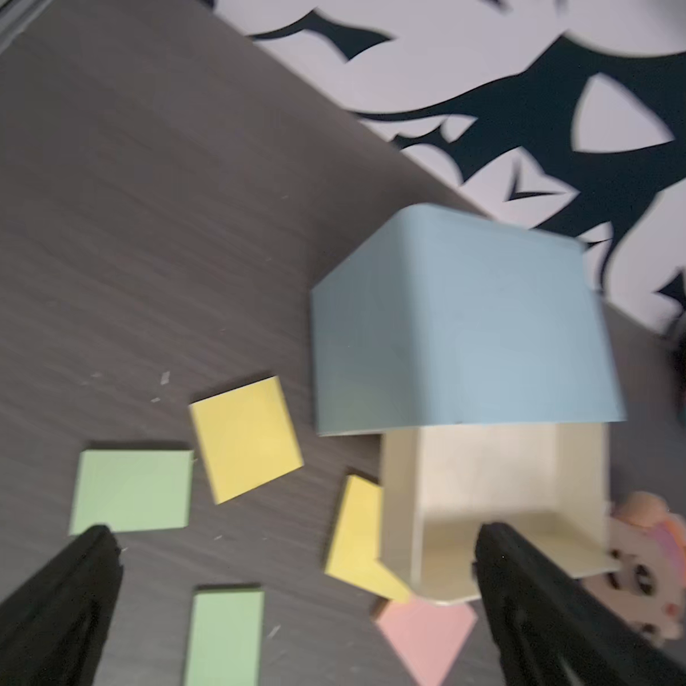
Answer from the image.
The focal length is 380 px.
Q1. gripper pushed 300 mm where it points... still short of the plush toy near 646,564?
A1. No

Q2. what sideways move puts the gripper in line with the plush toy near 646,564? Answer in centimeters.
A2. Seen from the wrist camera, the plush toy near 646,564 is offset from the fingertips by 32.3 cm to the right.

